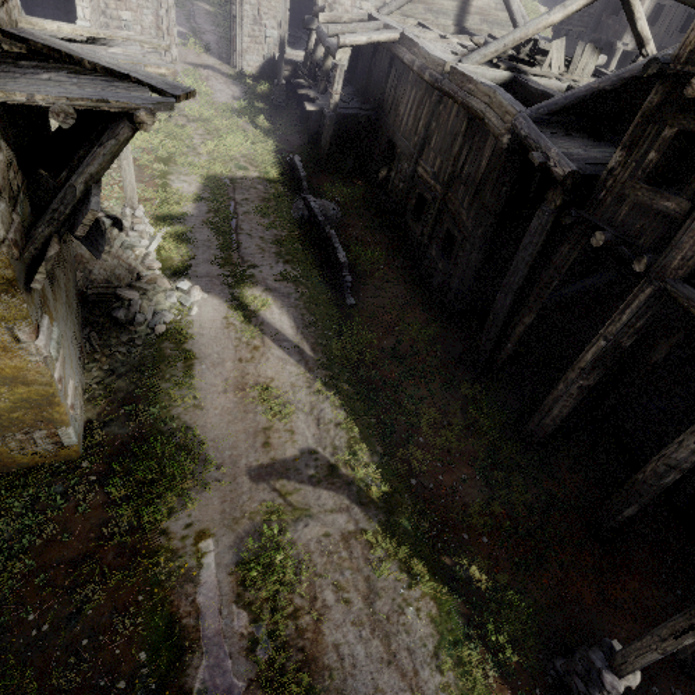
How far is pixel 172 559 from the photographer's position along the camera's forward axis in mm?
7877

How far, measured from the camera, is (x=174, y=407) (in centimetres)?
1002

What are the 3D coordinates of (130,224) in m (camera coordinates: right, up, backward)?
(-6.40, 3.63, -13.11)

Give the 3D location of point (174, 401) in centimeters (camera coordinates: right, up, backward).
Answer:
(-388, -121, -1011)

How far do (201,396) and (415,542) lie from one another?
559 centimetres

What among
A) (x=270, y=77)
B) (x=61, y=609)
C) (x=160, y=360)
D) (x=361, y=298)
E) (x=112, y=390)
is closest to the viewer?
(x=61, y=609)

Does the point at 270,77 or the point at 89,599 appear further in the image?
the point at 270,77

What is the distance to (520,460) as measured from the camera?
1067 centimetres

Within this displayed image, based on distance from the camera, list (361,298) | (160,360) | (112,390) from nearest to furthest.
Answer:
(112,390) < (160,360) < (361,298)

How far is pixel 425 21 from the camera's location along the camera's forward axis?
20.6 m

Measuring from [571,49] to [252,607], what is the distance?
31.5 m

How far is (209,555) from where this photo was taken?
7.96 meters

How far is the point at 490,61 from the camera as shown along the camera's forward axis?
15.1m

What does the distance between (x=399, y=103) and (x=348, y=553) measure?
52.2 feet

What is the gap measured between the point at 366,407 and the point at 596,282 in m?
6.45

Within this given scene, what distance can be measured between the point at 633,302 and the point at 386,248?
924 cm

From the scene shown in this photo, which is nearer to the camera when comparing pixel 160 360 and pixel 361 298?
pixel 160 360

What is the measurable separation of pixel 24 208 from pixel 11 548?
5613 mm

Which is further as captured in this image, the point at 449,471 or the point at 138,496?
the point at 449,471

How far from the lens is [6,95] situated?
17.5ft

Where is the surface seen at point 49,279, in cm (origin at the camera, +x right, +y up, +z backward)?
(-535, 123, -802)

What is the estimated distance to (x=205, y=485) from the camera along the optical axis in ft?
28.9

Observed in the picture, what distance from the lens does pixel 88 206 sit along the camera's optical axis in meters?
5.93
